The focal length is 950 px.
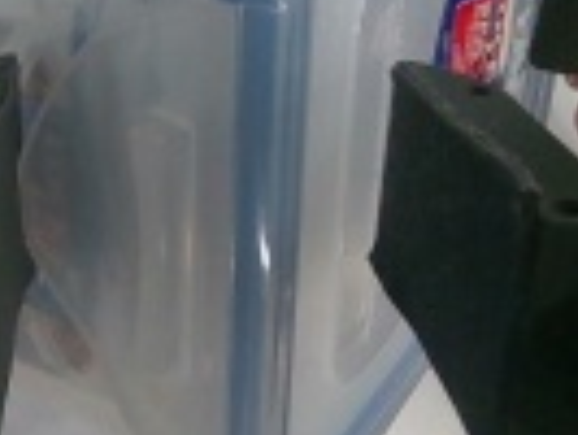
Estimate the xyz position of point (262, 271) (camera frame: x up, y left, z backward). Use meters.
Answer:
(-0.005, 0.003, -0.089)

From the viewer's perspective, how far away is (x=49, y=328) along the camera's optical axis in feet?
0.372

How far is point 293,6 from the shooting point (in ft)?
0.266

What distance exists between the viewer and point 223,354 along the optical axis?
9.3 cm

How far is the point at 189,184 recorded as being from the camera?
0.088m

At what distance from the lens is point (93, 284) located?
0.100m

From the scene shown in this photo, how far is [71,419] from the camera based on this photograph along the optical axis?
145mm

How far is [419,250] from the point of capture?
96 millimetres

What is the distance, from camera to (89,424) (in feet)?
0.478

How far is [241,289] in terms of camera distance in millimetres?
90

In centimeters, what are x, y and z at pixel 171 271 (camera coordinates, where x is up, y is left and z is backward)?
(-0.5, 1.2, -9.3)
